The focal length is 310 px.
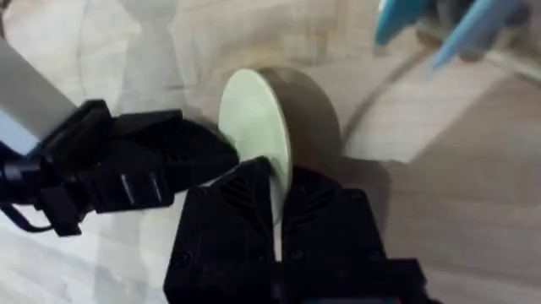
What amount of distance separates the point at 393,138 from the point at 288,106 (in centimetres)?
7.8

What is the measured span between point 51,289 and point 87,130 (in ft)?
1.597

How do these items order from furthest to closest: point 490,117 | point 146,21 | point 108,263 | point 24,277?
point 24,277, point 108,263, point 146,21, point 490,117

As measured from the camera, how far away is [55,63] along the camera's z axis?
406 millimetres

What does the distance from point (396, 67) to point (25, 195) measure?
10.40 inches

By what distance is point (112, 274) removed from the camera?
0.414 metres

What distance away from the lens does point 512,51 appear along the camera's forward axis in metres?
0.144

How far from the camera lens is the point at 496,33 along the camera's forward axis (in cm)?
14.7

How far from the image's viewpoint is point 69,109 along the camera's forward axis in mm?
235

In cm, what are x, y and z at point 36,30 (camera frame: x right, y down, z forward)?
(-32.3, -15.9, 42.0)

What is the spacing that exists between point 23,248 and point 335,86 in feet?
2.193

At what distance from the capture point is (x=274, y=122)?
0.185 meters

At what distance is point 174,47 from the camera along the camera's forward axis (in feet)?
0.936

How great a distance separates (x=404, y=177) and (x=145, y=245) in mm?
301

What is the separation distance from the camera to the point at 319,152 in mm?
223

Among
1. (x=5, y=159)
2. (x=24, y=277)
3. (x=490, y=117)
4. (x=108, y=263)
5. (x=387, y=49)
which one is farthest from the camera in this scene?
(x=24, y=277)

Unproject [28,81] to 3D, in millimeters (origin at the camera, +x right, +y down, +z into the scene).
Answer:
(-170, -46, 213)

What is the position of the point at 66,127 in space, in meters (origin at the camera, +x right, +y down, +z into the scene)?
(-0.146, -0.014, 0.217)

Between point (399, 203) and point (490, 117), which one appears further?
point (399, 203)

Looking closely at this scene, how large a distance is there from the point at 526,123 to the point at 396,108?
0.064 metres

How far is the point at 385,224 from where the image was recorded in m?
0.206

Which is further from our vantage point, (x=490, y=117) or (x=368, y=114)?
(x=368, y=114)
